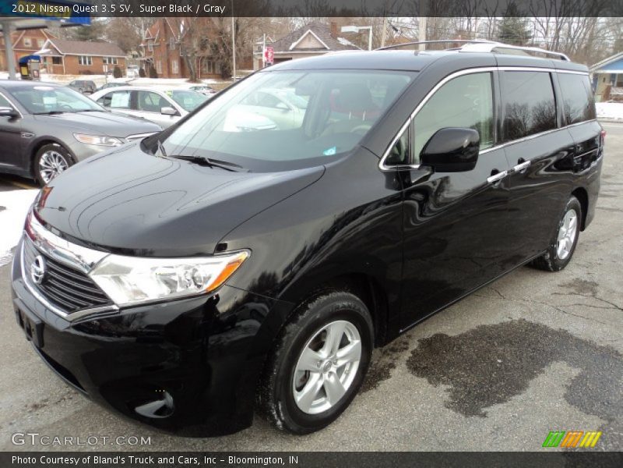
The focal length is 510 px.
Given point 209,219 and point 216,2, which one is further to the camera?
point 216,2

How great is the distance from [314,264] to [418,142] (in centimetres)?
105

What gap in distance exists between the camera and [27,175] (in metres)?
7.28

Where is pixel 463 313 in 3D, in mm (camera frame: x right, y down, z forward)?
(1184, 615, 3934)

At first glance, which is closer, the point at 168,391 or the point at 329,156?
the point at 168,391

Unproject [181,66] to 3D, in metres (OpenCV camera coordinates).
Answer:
(-17.59, -22.66, 68.62)

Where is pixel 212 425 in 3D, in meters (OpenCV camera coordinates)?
(-0.42, 0.81, 2.14)

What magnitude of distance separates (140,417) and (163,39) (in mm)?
75317

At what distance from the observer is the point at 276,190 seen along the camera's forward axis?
2.28m

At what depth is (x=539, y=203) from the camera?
12.8 ft

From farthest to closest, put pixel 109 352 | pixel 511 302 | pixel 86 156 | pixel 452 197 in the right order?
pixel 86 156, pixel 511 302, pixel 452 197, pixel 109 352

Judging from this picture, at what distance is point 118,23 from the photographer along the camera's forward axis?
79438 millimetres

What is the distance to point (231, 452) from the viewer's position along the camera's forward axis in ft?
7.89

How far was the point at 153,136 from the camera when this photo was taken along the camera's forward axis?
356 cm

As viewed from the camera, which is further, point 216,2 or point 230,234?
point 216,2

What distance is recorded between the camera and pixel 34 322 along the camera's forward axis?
225 cm

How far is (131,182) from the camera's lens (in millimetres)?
2537

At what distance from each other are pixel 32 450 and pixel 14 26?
28123 mm

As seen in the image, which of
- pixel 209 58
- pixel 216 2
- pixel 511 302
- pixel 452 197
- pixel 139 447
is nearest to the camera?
pixel 139 447

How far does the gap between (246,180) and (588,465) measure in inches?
83.1

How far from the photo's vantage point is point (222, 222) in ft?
6.84

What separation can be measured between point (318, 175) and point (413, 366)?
147 cm

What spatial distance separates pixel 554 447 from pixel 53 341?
7.91ft
